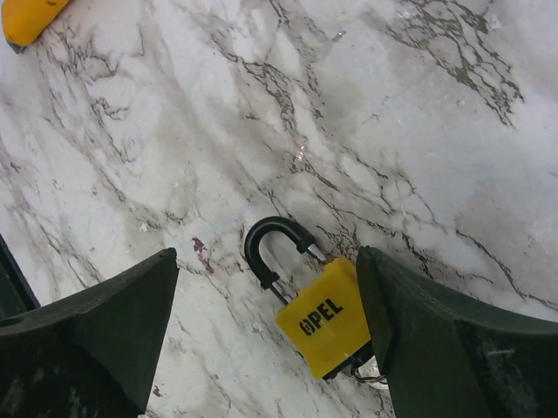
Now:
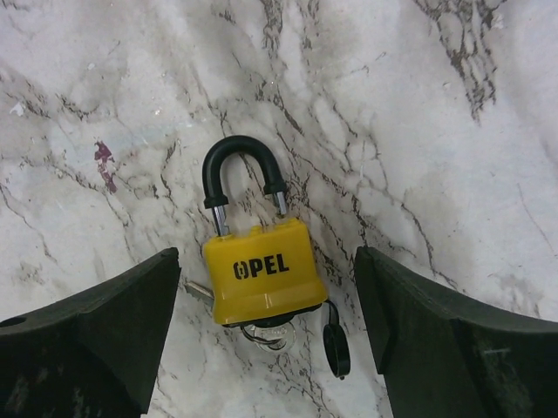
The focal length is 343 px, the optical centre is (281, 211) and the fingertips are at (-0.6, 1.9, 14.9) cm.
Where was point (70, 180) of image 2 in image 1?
[183, 270]
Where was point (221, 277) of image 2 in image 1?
[297, 339]
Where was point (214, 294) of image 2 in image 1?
[301, 353]
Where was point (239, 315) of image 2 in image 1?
[325, 366]
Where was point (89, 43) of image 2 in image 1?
[171, 169]
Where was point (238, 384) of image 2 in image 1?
out of view
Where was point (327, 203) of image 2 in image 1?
[380, 246]
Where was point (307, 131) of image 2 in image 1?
[341, 187]
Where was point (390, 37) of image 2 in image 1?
[387, 81]
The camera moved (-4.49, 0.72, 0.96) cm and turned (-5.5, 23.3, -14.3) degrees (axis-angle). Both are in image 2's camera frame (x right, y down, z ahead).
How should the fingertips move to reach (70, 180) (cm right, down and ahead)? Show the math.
Match in image 1: (183, 270)
Lens distortion: small
With the camera's turn undone = (183, 270) rotated by (5.5, -23.3, 14.3) degrees = (-7, 194)
Shift in x = -7 − 70 = -77 px
Pixels from centre = -7 − 281 = -288 px
Depth = (focal length × move right − pixels from centre × move ahead) ÷ shift = (343 × (-4.49) − (-288) × 0.96) ÷ (-77) = (-1540.07 − (-276.48)) ÷ (-77) = -1263.59 ÷ (-77) = 16.4 cm
Right of the camera = (x − centre x) × depth ÷ focal length = (70 − 281) × 16.4 ÷ 343 = -10.1 cm
Down from the camera = (y − centre y) × depth ÷ focal length = (180 − 211) × 16.4 ÷ 343 = -1.5 cm
From the fingertips = (right, down, depth) − fingertips = (-10.1, -1.5, 16.4) − (-0.6, 1.9, 14.9) = (-9.5, -3.4, 1.5) cm
Between the fingers? no
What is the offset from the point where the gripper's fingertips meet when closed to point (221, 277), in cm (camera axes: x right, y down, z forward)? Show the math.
Match in image 1: (297, 339)
Lens distortion: small
With the camera's turn undone = (297, 339) rotated by (5.5, -23.3, 14.3) degrees = (124, 294)
Shift in x = 124 − 221 = -97 px
Pixels from centre = 124 − 281 = -157 px
Depth = (focal length × move right − pixels from centre × move ahead) ÷ shift = (343 × (-4.49) − (-157) × 0.96) ÷ (-97) = (-1540.07 − (-150.72)) ÷ (-97) = -1389.35 ÷ (-97) = 14.3 cm
Right of the camera = (x − centre x) × depth ÷ focal length = (221 − 281) × 14.3 ÷ 343 = -2.5 cm
Down from the camera = (y − centre y) × depth ÷ focal length = (277 − 211) × 14.3 ÷ 343 = 2.8 cm
From the fingertips = (right, down, depth) − fingertips = (-2.5, 2.8, 14.3) − (-0.6, 1.9, 14.9) = (-1.9, 0.9, -0.6) cm
Between the fingers? yes
